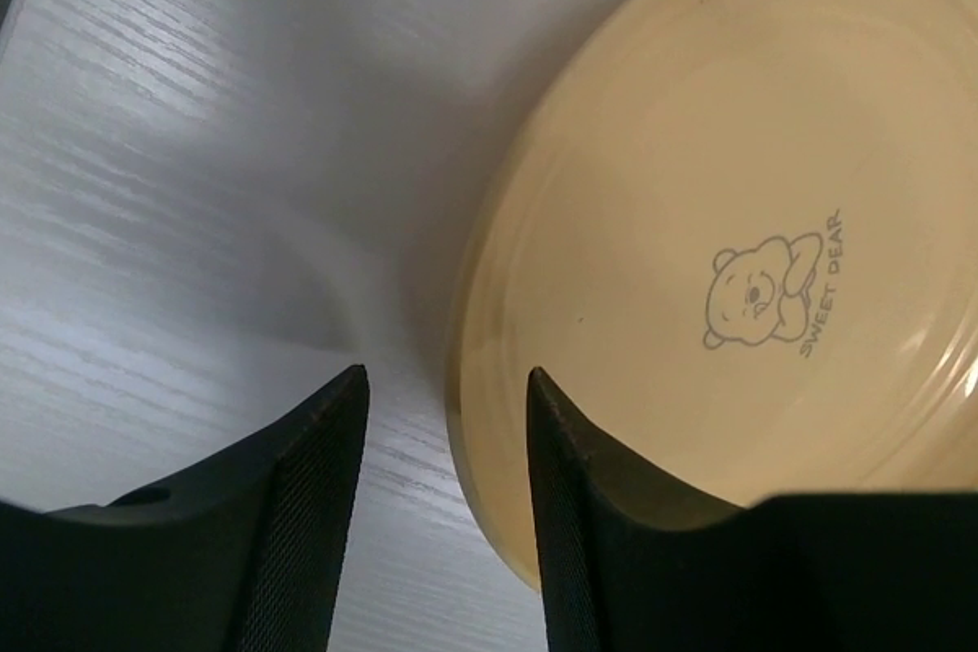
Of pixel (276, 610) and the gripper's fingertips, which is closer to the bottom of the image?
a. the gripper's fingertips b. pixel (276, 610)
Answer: b. pixel (276, 610)
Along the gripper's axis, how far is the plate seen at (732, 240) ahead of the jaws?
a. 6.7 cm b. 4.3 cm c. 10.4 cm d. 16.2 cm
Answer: b. 4.3 cm
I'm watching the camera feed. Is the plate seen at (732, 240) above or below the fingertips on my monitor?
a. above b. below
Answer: a. above
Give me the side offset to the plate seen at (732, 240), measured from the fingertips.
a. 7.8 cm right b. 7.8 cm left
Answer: a. 7.8 cm right
